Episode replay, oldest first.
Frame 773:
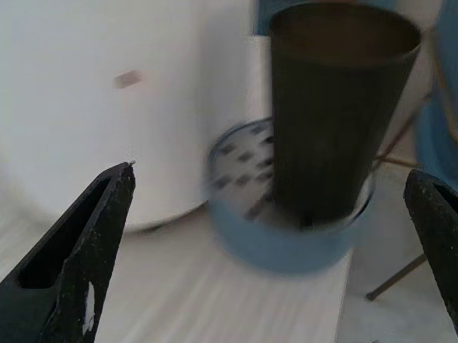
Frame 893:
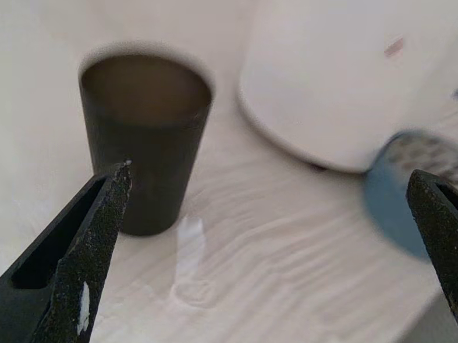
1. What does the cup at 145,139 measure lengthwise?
roughly 13 cm
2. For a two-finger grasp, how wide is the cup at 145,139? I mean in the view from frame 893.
roughly 7 cm
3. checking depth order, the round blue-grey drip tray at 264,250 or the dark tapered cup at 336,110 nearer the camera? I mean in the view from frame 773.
the dark tapered cup
